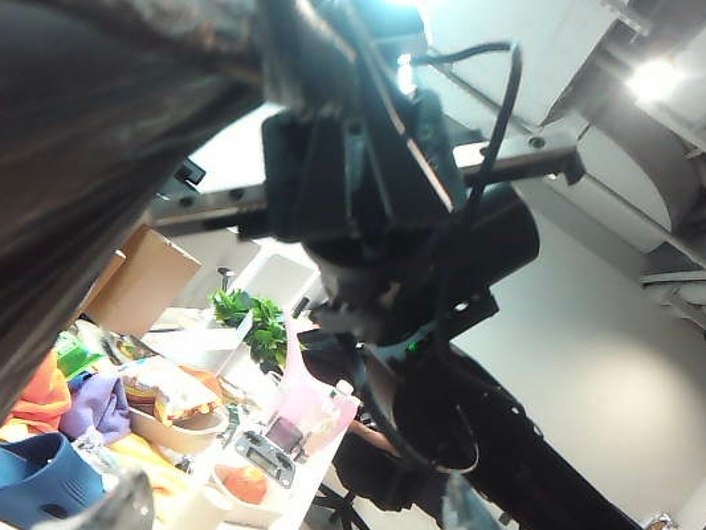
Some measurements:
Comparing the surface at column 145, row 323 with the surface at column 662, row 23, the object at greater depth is the surface at column 662, row 23.
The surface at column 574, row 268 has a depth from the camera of four hundred seventy-nine centimetres.
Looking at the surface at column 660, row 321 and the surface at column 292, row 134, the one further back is the surface at column 660, row 321.
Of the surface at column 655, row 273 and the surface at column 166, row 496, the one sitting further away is the surface at column 655, row 273.
